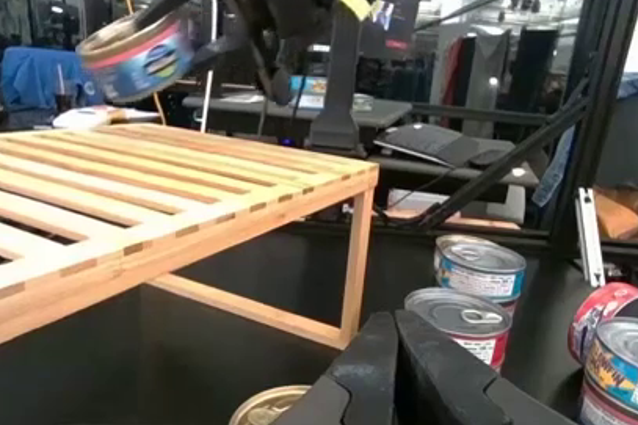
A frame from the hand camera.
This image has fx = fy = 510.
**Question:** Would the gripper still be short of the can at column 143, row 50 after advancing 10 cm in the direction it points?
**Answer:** yes

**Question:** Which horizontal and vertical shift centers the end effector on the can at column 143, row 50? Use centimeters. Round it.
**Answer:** 17 cm left / 7 cm up

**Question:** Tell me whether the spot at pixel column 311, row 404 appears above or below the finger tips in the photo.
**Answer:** below

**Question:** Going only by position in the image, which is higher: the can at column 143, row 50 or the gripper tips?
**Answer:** the can at column 143, row 50

